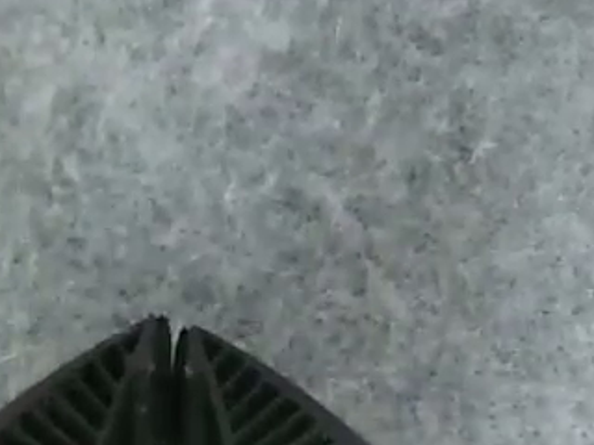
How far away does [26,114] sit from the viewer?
4.98 inches

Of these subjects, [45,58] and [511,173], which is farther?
[511,173]

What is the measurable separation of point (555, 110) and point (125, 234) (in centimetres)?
8.0

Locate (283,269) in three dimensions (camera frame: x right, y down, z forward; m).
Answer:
(-0.002, 0.008, 0.138)

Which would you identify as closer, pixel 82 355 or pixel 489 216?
pixel 82 355

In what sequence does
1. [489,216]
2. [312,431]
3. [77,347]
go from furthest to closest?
[489,216]
[77,347]
[312,431]

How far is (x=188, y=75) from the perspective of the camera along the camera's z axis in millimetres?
134

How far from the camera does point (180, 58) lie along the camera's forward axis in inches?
5.27

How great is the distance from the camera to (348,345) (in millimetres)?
141

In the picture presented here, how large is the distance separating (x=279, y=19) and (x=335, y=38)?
10mm

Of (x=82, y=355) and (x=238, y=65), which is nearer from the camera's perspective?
(x=82, y=355)

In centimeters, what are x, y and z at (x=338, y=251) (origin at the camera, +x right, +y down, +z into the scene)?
(0.7, 0.5, 14.1)

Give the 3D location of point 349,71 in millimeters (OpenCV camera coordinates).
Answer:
(9, -26, 142)

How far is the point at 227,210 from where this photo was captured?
13.5 cm

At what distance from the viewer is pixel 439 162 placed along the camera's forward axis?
0.481ft

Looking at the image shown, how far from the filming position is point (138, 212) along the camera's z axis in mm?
131

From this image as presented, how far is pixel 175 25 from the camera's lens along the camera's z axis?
13.4 cm

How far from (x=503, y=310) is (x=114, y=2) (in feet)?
0.277

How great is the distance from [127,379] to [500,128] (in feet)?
0.261

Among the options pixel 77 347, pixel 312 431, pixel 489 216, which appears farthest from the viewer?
pixel 489 216

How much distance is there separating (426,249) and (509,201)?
0.018m

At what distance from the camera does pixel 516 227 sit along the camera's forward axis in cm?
15.1

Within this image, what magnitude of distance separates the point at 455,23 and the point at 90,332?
0.082 m
